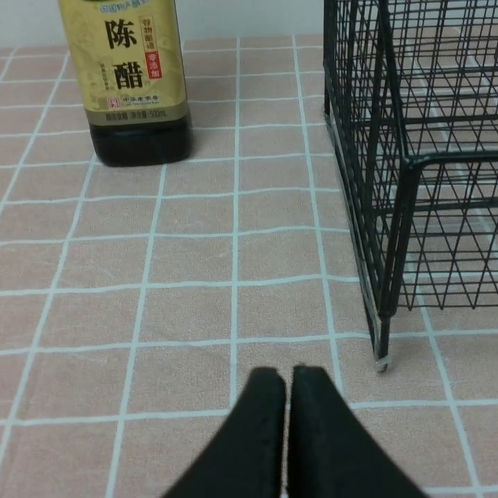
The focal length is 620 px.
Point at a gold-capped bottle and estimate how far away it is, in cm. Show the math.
Pixel: (133, 90)
Opposite edges: (79, 86), (183, 72)
Apparent size = √((183 - 79)² + (86 - 72)²) = 105 px
Physical size ≈ 5.8 cm
Depth = focal length × physical size / apparent size = 620 × 5.8 / 105 = 34.2 cm
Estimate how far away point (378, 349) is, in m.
0.26
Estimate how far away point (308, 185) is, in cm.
37.5
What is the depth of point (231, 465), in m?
0.08
